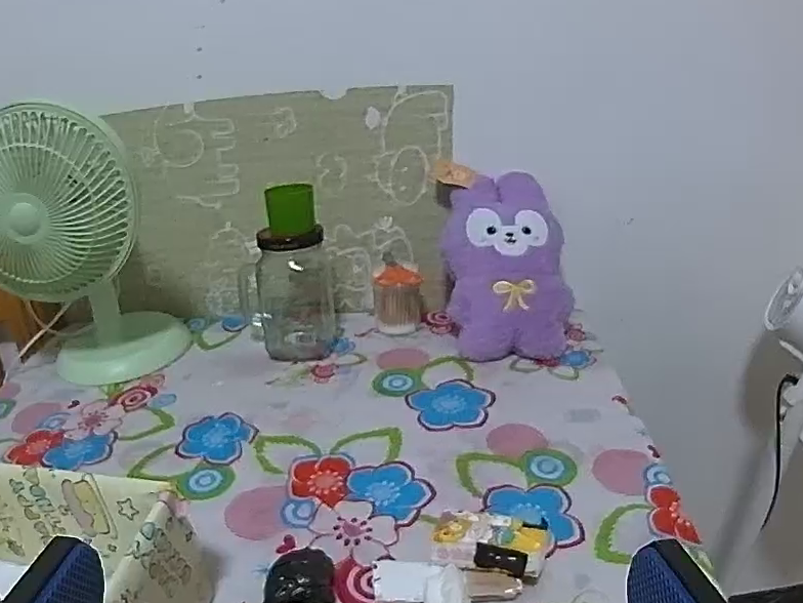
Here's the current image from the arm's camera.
Q: Please work out how wide the purple plush bunny at (x=503, y=236) is.
[A] 3.8 centimetres
[B] 6.9 centimetres
[C] 12.3 centimetres
[D] 21.9 centimetres
A: C
Q: How far is the green desk fan at (x=42, y=195) located from the green lid at (x=287, y=199)?
[A] 25.1 centimetres
[B] 5.9 centimetres
[C] 12.2 centimetres
[D] 2.9 centimetres
A: A
Q: How far back from the lens is the green desk fan at (x=42, y=195)?
[A] 53.8 centimetres
[B] 110.2 centimetres
A: A
Q: What's the camera depth reading for the purple plush bunny at (x=503, y=236)?
[A] 111.1 centimetres
[B] 24.2 centimetres
[C] 66.9 centimetres
[D] 40.3 centimetres
A: C
